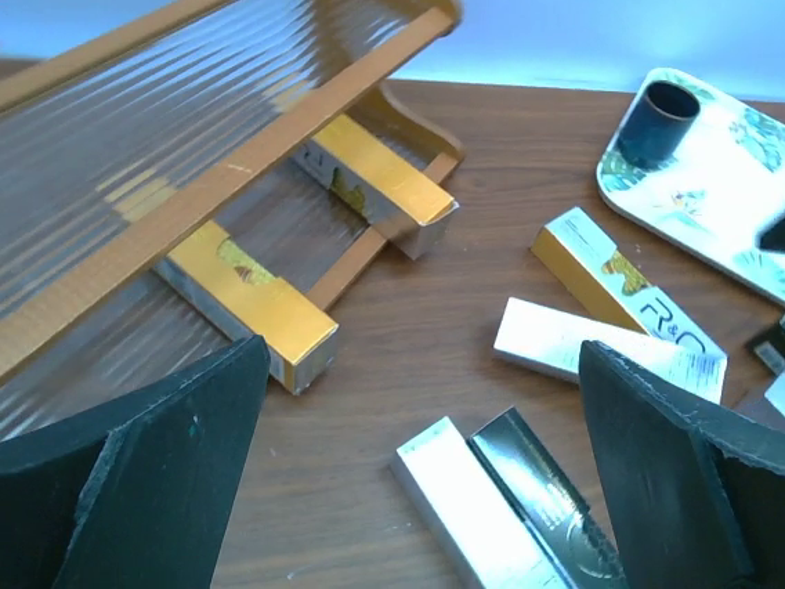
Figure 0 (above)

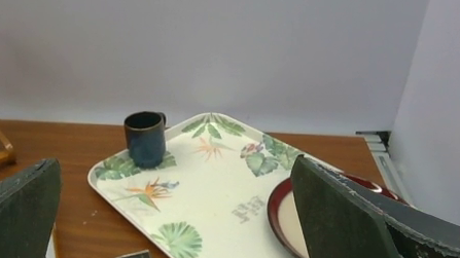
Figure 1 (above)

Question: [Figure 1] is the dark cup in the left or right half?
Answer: left

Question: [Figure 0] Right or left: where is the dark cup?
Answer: right

